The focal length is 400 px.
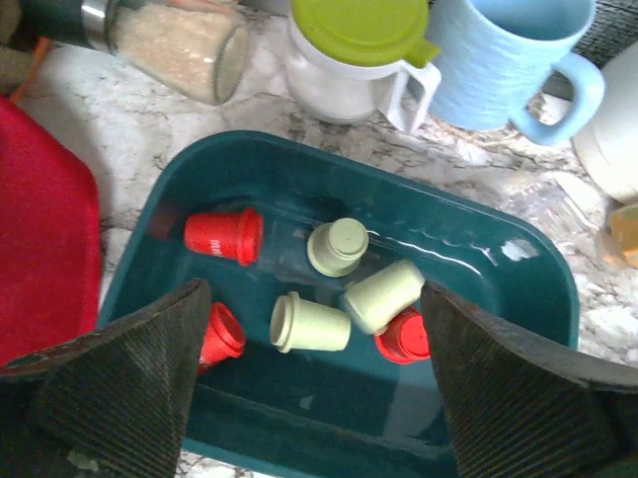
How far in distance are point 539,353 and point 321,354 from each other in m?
0.187

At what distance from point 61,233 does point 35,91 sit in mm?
113

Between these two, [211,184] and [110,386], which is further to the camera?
[211,184]

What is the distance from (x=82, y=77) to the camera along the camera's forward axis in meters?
0.285

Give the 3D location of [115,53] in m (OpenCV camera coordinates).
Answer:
(-0.137, -0.126, 0.266)

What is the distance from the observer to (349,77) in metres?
0.242

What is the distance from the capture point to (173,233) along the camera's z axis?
237 mm

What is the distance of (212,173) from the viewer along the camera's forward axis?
238 mm

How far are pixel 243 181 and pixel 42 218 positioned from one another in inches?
4.87

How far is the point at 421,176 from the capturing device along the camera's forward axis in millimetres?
303

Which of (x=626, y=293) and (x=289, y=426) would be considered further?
(x=626, y=293)

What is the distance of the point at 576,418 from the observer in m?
0.061

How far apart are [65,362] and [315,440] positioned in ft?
0.621

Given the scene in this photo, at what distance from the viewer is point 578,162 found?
12.79 inches

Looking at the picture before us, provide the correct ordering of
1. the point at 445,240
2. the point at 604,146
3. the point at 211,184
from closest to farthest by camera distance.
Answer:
the point at 211,184
the point at 445,240
the point at 604,146

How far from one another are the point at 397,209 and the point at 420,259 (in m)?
0.050

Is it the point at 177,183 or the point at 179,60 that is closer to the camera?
the point at 177,183

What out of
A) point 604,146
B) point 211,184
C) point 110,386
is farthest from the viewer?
point 604,146

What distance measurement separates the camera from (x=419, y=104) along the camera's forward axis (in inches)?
10.23

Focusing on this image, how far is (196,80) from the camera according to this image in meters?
0.254

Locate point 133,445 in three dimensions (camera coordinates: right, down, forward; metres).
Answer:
(-0.042, 0.046, 0.087)

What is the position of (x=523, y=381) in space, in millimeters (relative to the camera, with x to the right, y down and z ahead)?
(40, 28, 77)

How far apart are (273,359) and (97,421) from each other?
0.603 feet
